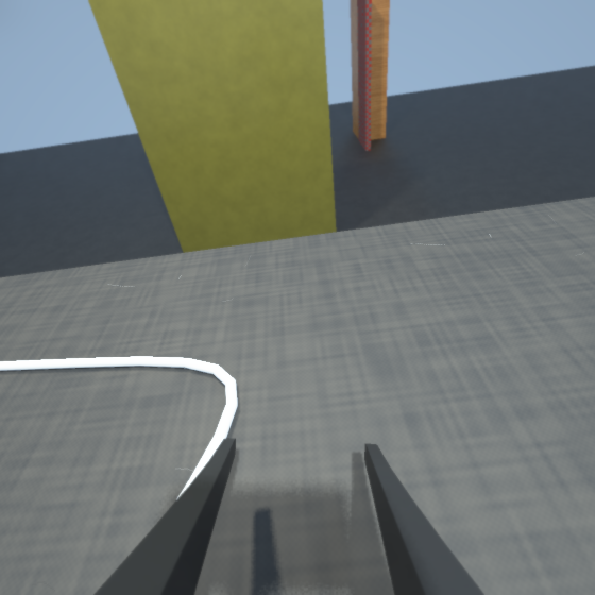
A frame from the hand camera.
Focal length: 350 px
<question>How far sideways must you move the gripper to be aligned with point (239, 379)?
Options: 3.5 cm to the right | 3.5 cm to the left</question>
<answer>3.5 cm to the left</answer>
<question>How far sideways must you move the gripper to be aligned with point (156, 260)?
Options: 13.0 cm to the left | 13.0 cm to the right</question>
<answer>13.0 cm to the left</answer>
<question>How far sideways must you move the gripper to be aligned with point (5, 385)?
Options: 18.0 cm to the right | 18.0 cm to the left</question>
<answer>18.0 cm to the left</answer>
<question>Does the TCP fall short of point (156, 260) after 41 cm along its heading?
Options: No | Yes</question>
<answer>No</answer>
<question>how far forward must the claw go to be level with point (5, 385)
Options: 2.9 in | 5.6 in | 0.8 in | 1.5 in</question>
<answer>2.9 in</answer>
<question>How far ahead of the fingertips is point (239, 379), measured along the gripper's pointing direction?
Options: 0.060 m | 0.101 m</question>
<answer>0.060 m</answer>
